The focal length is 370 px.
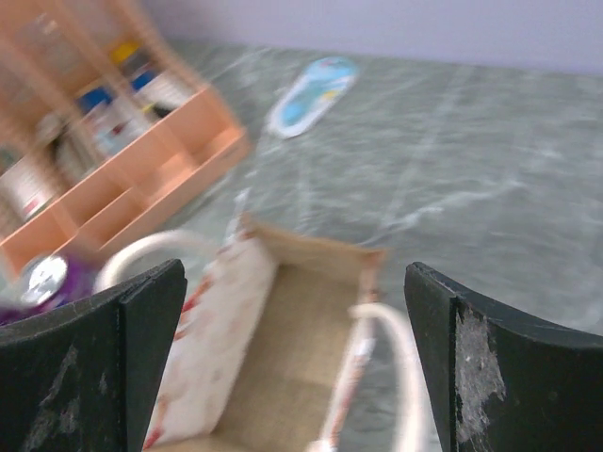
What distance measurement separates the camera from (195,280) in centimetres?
48.3

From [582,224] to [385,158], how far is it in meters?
0.253

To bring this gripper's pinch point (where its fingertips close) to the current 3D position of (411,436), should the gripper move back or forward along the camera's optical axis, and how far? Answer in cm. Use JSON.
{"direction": "forward", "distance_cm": 3.6}

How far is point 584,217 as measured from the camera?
1.462 ft

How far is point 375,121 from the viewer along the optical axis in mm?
542

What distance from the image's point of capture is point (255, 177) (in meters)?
0.533

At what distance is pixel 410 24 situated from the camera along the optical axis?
0.527 m

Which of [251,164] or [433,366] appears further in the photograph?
[251,164]

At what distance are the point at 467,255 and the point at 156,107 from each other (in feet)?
1.538

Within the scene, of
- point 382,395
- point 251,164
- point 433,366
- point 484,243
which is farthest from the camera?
point 251,164

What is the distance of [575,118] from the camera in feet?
1.640

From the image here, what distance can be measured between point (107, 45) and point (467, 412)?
72.5 centimetres

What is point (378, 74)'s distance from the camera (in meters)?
0.575

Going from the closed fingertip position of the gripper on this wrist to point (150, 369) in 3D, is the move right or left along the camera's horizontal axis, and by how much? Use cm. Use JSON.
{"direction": "left", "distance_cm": 4.7}

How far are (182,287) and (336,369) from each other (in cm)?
31.1

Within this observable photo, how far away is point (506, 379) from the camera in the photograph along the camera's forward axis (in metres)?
0.073

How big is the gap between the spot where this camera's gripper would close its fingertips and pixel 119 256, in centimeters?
13.4

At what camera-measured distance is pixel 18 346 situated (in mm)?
67

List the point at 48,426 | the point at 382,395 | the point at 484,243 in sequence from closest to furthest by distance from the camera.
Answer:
the point at 48,426 → the point at 382,395 → the point at 484,243

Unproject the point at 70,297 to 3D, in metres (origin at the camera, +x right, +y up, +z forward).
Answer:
(-0.252, -0.078, 0.388)

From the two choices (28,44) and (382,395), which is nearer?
(382,395)

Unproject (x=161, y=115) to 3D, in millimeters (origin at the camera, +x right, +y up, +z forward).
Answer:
(-209, 154, 525)

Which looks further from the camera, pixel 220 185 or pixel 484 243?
pixel 220 185

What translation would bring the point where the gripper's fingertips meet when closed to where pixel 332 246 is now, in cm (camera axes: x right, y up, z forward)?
(2.3, -0.3, 17.3)

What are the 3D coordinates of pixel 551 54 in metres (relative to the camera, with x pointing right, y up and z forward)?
(0.339, 0.236, 0.510)

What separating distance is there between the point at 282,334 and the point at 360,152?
0.270m

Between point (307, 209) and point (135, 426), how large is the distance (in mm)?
406
